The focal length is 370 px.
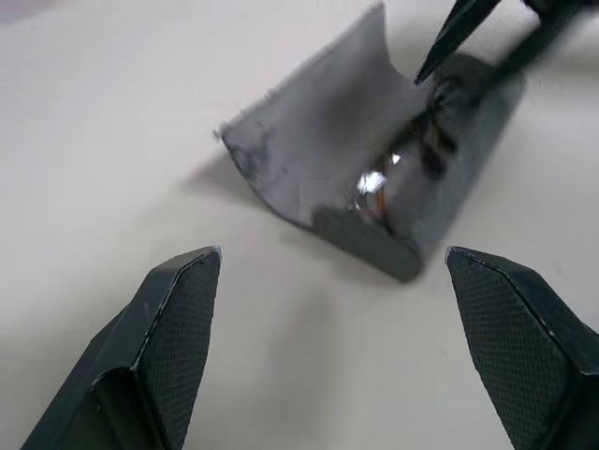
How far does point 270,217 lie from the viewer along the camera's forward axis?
196 mm

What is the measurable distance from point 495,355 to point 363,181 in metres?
0.13

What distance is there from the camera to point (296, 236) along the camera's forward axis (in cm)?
18.9

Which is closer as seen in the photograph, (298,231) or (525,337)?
(525,337)

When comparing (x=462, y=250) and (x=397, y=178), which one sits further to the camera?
(x=397, y=178)

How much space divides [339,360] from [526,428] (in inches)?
3.30

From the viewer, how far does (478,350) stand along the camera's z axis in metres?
0.09

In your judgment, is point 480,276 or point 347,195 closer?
point 480,276

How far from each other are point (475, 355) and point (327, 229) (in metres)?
0.10

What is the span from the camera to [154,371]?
0.06 m

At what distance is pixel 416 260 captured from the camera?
156 millimetres

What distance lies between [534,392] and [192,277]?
2.75 inches

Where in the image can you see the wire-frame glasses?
(412, 159)

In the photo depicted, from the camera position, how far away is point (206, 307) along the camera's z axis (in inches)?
3.53

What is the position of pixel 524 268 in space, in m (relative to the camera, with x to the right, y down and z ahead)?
(0.048, 0.009, 0.078)

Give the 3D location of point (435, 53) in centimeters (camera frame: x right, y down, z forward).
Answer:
(7.5, -9.6, 20.2)

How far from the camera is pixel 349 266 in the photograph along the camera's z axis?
0.583 ft

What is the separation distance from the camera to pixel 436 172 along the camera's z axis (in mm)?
178
